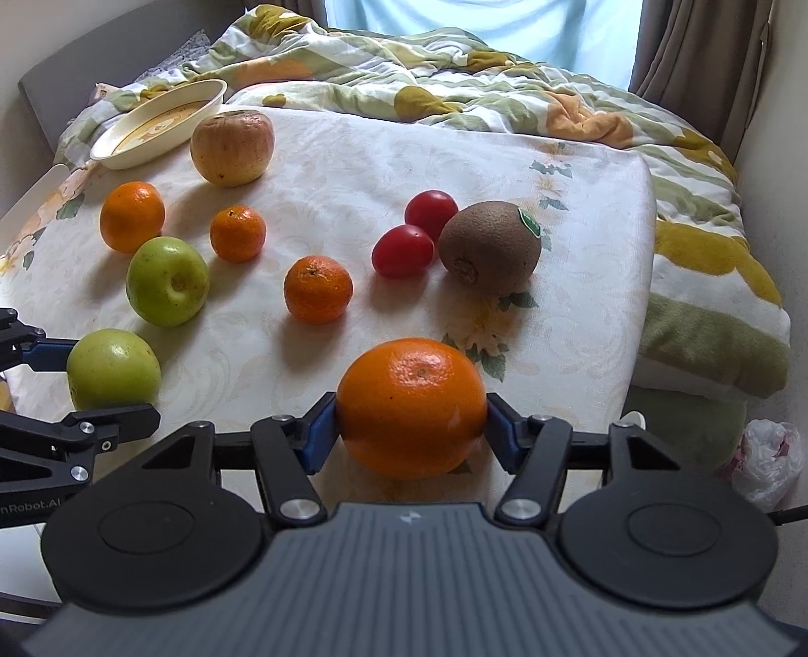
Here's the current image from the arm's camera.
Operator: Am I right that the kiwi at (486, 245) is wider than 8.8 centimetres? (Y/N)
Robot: N
